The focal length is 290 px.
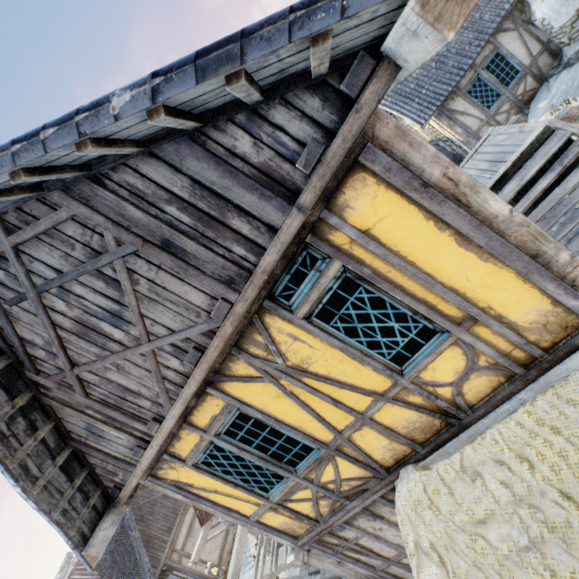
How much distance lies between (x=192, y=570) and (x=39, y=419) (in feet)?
44.0

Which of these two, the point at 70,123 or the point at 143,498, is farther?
the point at 143,498

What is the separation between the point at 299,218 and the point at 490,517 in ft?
10.3

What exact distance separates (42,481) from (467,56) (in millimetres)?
15789

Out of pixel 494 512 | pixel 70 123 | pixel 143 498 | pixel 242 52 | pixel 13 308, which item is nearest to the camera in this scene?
pixel 242 52

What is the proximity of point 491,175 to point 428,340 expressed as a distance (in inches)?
174

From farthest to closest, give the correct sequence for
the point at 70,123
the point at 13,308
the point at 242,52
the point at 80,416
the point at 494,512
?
the point at 80,416 → the point at 13,308 → the point at 494,512 → the point at 70,123 → the point at 242,52

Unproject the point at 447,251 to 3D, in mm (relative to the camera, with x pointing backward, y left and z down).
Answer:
(-2582, -1408, -335)

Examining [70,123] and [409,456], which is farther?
[409,456]

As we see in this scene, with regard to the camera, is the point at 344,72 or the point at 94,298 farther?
the point at 94,298

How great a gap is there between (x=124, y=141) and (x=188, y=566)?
16593mm

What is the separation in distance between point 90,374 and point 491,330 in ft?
14.2

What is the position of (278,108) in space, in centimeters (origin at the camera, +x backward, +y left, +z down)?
(-200, 8, -126)

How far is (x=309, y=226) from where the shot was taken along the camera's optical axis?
255cm

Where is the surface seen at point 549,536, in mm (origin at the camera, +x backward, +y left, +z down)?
(-2209, -1985, 1881)

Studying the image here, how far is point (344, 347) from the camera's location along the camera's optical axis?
10.1ft

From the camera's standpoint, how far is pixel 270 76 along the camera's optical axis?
169cm

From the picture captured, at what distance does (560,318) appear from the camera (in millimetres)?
2760

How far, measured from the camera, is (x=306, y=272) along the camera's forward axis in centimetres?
279

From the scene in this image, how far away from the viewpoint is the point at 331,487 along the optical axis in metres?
4.20

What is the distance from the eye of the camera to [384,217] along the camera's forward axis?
250 cm

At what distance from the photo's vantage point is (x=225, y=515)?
15.8ft

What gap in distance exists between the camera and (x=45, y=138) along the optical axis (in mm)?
1588
